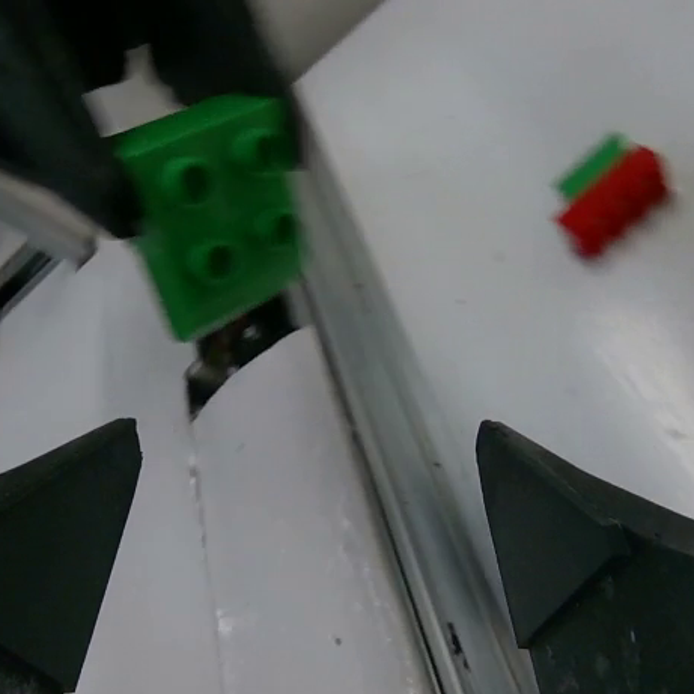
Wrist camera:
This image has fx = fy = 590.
Prompt: Find the depth of the green lego at <220, 247>.
Response: The camera is 12.3 centimeters from the green lego at <220, 247>.

Prompt: Estimate the physical length of the green lego at <220, 247> from the picture.
Response: It comes to about 4.4 centimeters.

Prompt: How wide does the hand have to open to take the green lego at <220, 247>?
Response: Maybe 3.1 centimeters.

